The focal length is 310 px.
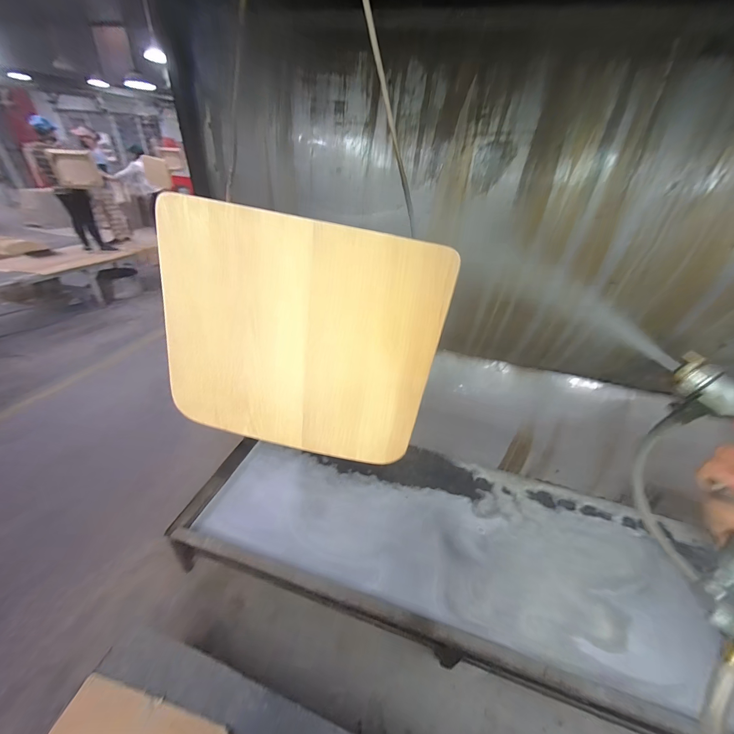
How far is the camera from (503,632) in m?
1.404

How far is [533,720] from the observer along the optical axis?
1411mm

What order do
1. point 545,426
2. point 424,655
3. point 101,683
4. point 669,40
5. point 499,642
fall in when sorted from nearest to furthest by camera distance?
point 669,40, point 101,683, point 499,642, point 424,655, point 545,426

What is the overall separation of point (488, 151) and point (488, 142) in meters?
0.025

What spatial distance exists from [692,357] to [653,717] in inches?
69.88

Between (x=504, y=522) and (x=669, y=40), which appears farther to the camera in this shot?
(x=504, y=522)

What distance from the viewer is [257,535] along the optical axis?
1.765 meters

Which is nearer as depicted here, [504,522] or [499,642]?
[499,642]

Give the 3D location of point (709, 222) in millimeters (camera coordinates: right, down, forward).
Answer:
(1075, -455, 971)

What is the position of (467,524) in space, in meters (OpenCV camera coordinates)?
(0.602, 0.941, 1.851)

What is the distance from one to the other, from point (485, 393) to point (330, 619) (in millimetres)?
1502

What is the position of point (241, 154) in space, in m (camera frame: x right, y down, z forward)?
(-0.500, -0.847, 1.231)

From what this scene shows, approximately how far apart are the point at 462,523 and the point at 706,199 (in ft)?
5.831

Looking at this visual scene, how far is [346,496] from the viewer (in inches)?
77.74

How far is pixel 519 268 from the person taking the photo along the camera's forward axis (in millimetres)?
1167

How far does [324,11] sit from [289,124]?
0.341 meters

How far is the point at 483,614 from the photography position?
1.472 m

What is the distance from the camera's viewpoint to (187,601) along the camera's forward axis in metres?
1.634

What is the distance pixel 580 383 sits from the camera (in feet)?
5.564

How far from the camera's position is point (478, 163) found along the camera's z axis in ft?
3.471

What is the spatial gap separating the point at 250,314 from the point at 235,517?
1.690 meters

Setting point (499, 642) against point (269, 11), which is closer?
point (269, 11)

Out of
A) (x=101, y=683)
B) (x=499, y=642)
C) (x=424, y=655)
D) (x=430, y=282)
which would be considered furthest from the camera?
(x=424, y=655)
